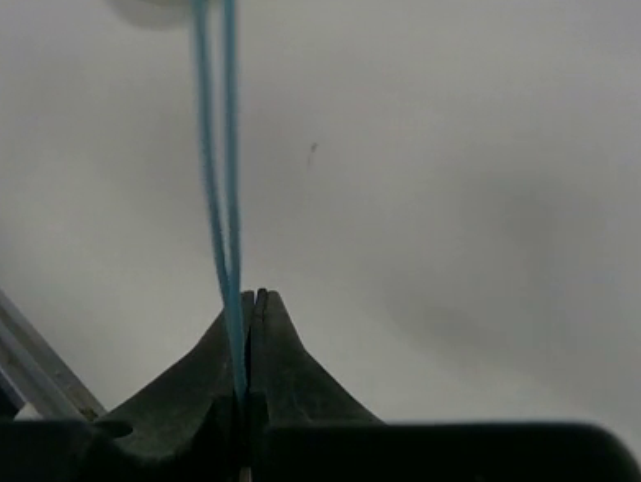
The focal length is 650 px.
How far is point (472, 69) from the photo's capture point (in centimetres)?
29.8

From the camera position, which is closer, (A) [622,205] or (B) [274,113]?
(A) [622,205]

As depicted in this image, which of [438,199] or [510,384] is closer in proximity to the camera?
[510,384]

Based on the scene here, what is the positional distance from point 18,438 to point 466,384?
0.249 meters

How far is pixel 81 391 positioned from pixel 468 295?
0.796 ft

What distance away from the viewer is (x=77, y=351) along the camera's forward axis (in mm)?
395

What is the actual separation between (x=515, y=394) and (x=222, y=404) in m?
0.196

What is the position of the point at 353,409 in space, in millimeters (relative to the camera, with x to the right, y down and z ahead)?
(4, 22, 85)

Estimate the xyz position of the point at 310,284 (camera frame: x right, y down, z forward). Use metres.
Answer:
(-0.005, 0.021, 0.317)

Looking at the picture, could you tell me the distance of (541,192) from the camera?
0.269 meters

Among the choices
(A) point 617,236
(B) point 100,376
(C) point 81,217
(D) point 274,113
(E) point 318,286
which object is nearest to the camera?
(A) point 617,236

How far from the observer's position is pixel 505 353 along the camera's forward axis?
26.1 centimetres

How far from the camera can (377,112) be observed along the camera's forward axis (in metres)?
0.320

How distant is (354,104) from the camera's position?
32.8 centimetres

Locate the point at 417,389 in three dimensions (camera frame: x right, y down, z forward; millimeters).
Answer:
(40, 62, 276)

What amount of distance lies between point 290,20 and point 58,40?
9.17 inches

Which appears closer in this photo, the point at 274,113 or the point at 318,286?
the point at 318,286

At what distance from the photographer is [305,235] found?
12.79 inches

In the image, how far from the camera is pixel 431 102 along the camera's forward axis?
0.305m

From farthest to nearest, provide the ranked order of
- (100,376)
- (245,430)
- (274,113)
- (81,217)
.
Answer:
(81,217) > (100,376) > (274,113) > (245,430)

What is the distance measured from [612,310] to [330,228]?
0.130 meters

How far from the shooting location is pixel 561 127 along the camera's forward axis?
0.887 ft

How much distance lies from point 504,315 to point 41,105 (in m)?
0.387
